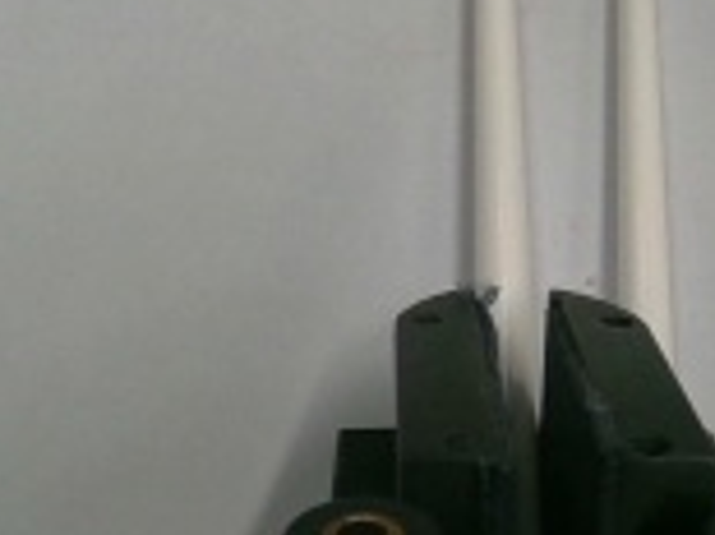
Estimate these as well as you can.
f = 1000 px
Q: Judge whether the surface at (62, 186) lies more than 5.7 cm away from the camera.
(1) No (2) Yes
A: (2)
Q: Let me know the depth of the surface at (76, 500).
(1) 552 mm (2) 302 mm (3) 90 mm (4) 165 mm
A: (3)
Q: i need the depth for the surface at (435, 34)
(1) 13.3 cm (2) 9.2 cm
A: (1)
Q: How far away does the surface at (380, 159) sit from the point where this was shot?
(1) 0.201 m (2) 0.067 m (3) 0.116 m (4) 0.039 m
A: (3)
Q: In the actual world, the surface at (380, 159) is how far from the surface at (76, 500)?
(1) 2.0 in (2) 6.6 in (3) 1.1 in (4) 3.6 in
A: (1)
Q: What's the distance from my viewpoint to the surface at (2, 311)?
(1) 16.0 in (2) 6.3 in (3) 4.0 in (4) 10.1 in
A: (3)
